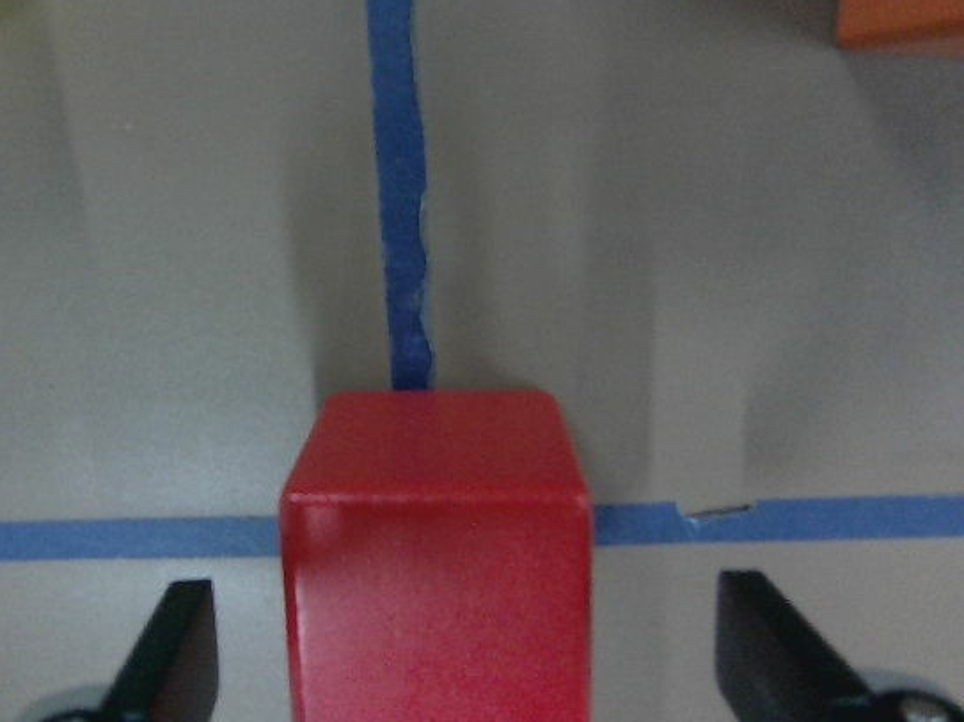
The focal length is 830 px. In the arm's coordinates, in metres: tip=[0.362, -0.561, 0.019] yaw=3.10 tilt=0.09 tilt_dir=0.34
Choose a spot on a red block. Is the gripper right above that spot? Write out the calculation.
Red block: at (435, 552)
Spot straight below the gripper: (460, 593)
Error right in the picture ≈ -0.003 m
Error up in the picture ≈ 0.022 m
Picture right, in the arm's axes = (cos(yaw), sin(yaw)) = (cos(3.10), sin(3.10)) = (-0.999, 0.042)
Picture up, in the arm's axes = (-sin(yaw), cos(yaw)) = (-0.042, -0.999)
Move = error right · picture right + error up · picture up = -0.003 · (-0.999, 0.042) + 0.022 · (-0.042, -0.999) = (0.002, -0.022) m
New position = tip + move = (0.362, -0.561) + (0.002, -0.022) = (0.364, -0.583) m
Length of the move = √(0.002² + (-0.022)²) = 0.022 m
Lined up (within 0.02 m)? 0.022 ≥ 0.02, so no
